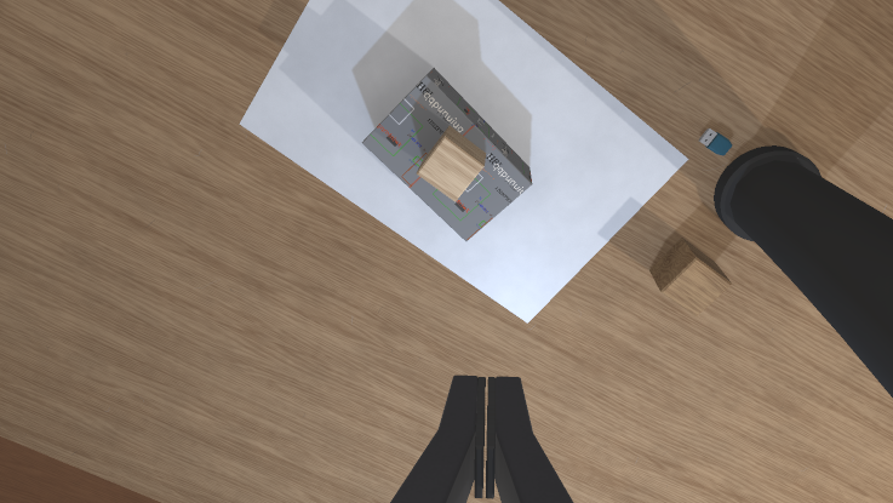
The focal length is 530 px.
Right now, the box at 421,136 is 334 millimetres from the gripper tips.
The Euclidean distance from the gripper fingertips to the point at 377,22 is 402 millimetres.
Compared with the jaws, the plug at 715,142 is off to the right.
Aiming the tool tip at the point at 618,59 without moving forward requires 109 millimetres right and 68 millimetres up.
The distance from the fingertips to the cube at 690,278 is 404 millimetres.
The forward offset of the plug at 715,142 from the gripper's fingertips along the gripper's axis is 366 millimetres.
